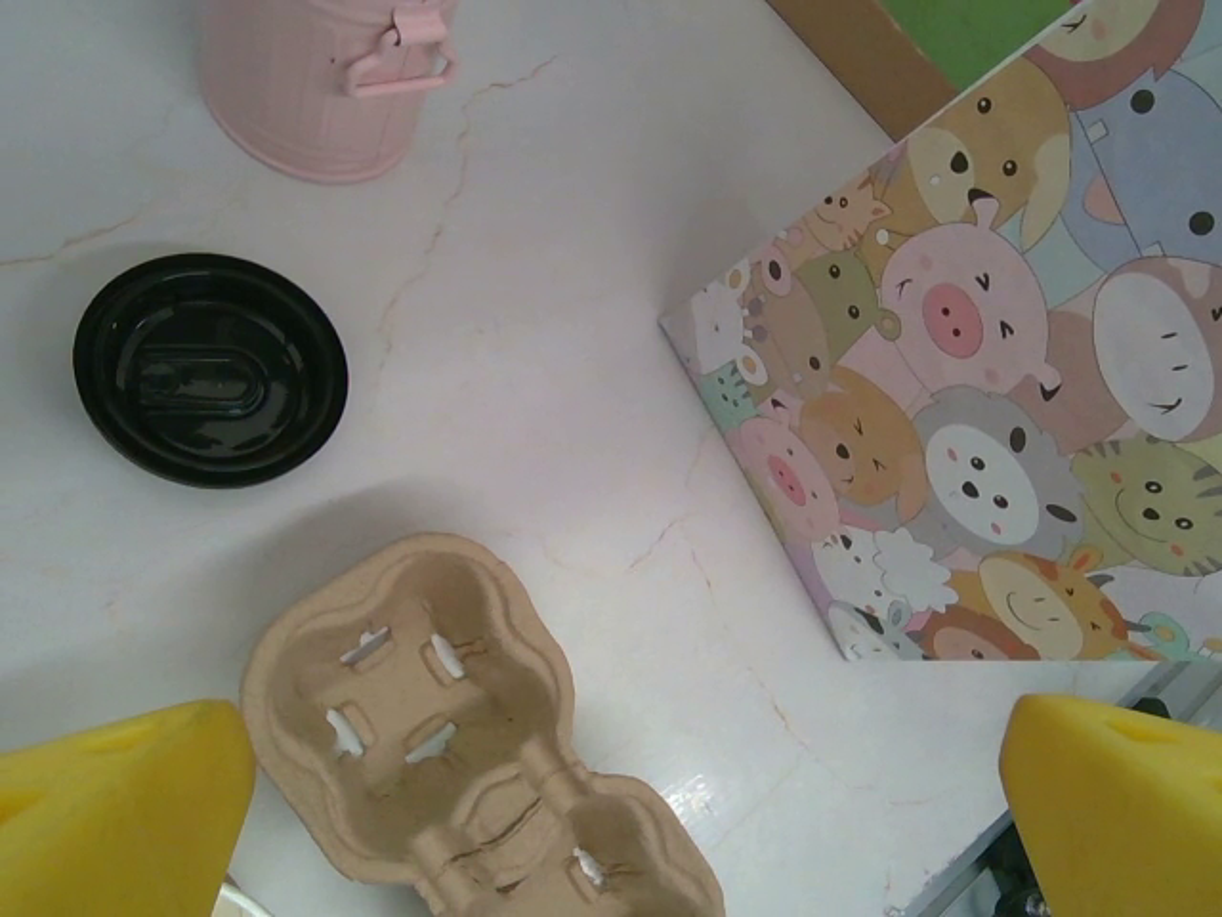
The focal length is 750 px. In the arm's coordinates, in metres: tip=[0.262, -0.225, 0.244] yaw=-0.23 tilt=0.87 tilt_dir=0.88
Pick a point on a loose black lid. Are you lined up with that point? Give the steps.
Loose black lid: pixel (212, 369)
Where the gripper would land if lowered straight down: (347, 709)
Error right in the image ≈ -0.063 m
Error up in the image ≈ 0.124 m
Image right, in the arm's axes = (cos(yaw), sin(yaw)) = (cos(-0.23), sin(-0.23)) = (0.974, -0.228)
Image up, in the arm's axes = (-sin(yaw), cos(yaw)) = (0.228, 0.974)
Move = error right × image right + error up × image up = -0.063 × (0.974, -0.228) + 0.124 × (0.228, 0.974) = (-0.033, 0.135) m
Target = tip + move = (0.262, -0.225) + (-0.033, 0.135) = (0.229, -0.090) m
Length of the move = √((-0.033)² + 0.135²) = 0.139 m
Lined up (within 0.02 m)? 0.139 ≥ 0.02, so no
